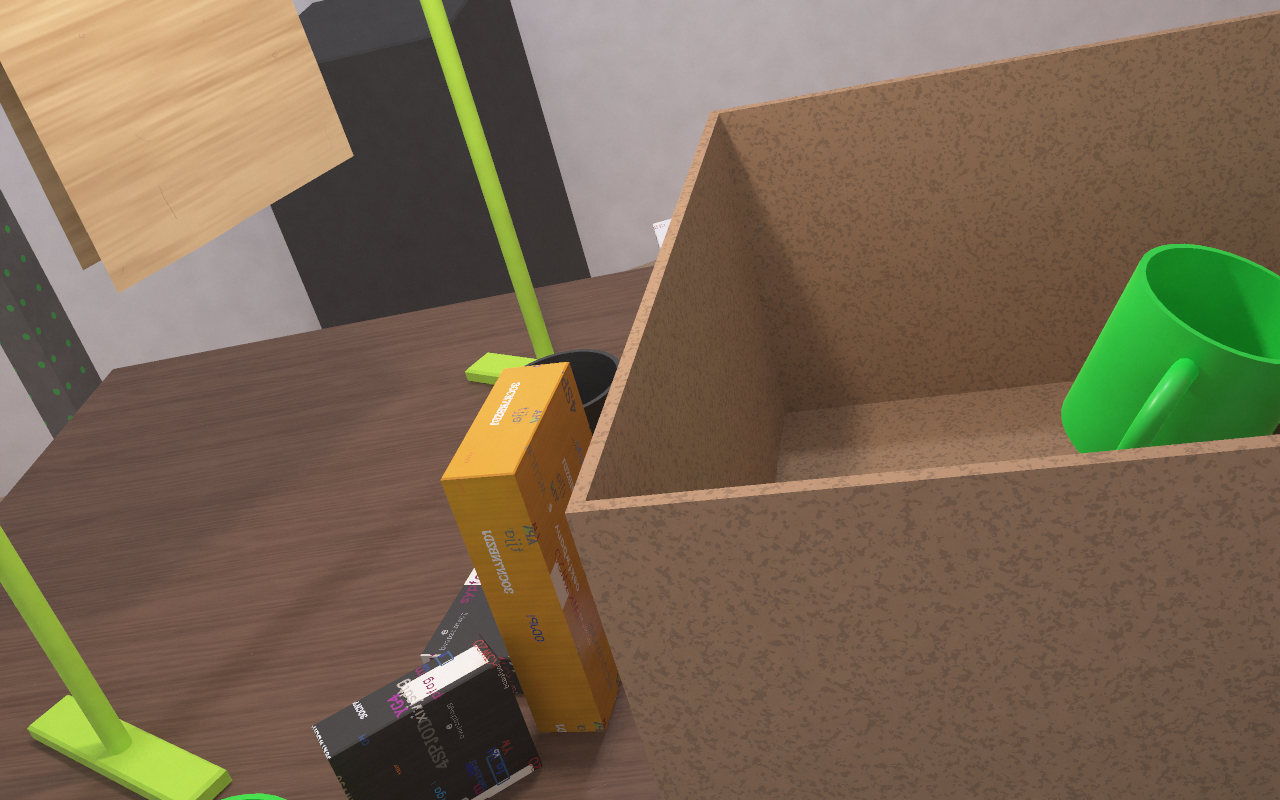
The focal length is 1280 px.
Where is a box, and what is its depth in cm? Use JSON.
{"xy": [433, 733], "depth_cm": 61.4}
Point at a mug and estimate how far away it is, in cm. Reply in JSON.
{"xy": [1182, 356], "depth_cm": 51.0}
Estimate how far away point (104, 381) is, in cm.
122.6
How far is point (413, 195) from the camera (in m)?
2.26
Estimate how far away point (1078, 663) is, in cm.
44.5
